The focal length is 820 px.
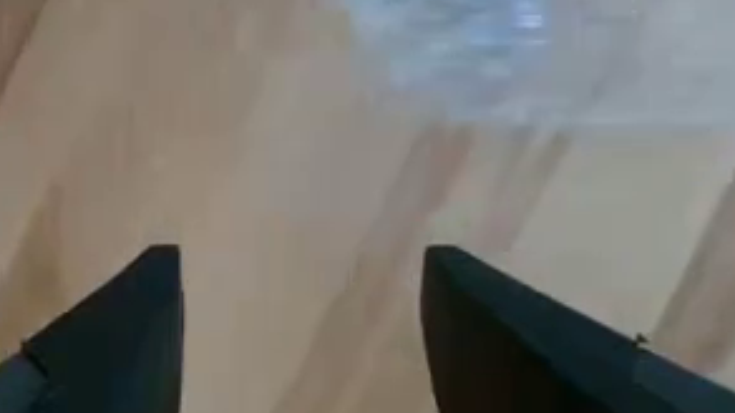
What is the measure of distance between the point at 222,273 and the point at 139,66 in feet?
0.183

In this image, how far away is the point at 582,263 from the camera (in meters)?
0.172

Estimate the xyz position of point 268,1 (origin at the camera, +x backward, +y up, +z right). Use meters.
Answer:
(-0.191, 0.049, -0.024)

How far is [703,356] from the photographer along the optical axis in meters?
0.166

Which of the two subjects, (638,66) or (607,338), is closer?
(607,338)

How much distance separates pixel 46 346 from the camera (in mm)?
72

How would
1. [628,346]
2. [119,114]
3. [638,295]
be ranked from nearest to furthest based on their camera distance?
[628,346] → [638,295] → [119,114]

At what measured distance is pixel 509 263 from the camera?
174mm

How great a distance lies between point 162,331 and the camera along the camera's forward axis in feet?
0.275

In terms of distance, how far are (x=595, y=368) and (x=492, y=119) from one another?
0.107m

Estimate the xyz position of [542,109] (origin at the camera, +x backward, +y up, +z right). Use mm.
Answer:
(-176, 20, 35)

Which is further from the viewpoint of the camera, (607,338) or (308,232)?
(308,232)

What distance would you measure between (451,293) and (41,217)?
137mm

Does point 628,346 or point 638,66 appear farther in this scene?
point 638,66

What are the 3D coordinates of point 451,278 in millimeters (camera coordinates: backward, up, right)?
(-96, -8, 9)

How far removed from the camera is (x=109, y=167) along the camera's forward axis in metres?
0.194

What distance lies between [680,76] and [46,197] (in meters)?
0.146

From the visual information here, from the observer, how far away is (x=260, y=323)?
0.183 metres

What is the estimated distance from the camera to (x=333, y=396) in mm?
178

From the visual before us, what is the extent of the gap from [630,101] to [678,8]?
0.021m

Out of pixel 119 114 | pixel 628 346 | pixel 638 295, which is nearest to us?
pixel 628 346

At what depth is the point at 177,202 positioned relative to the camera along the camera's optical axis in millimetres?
190

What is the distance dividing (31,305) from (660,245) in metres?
0.142
